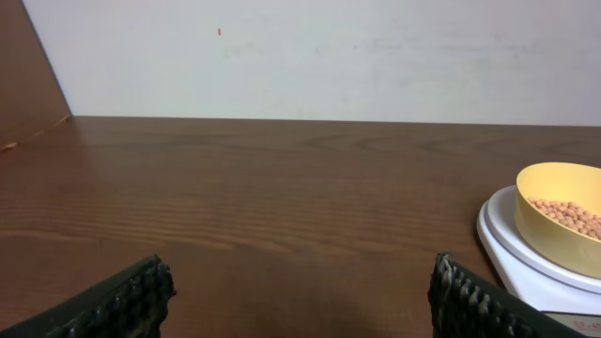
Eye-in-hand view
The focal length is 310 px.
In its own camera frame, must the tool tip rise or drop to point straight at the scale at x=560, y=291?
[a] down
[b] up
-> [a] down
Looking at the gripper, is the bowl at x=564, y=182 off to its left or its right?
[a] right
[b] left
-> [a] right
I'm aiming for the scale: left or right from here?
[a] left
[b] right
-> [b] right
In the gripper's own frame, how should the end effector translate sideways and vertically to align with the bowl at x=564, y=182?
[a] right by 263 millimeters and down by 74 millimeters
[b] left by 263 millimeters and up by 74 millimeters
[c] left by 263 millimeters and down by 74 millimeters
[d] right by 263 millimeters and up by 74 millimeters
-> [a] right by 263 millimeters and down by 74 millimeters
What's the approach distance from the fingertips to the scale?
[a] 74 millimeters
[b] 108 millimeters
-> [b] 108 millimeters
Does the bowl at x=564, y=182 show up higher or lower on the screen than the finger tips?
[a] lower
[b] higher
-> [b] higher
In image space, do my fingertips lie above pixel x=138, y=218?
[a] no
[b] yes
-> [a] no
